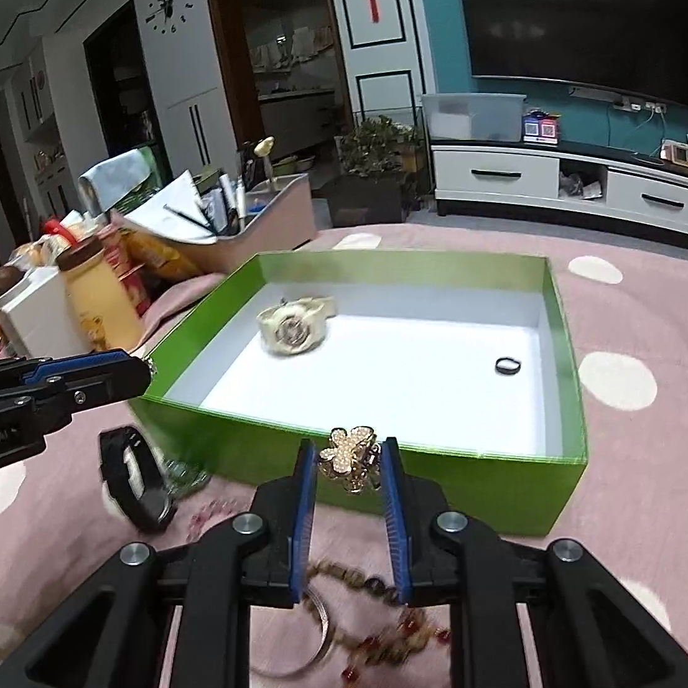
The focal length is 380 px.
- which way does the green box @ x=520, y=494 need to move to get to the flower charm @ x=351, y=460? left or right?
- Left
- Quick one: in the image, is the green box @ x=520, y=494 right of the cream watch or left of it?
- Right
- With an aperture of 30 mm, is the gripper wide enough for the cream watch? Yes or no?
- No
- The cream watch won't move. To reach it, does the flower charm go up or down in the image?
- Up
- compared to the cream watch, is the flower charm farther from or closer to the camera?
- Closer
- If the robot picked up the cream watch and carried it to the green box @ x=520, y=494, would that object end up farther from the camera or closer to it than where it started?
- Closer
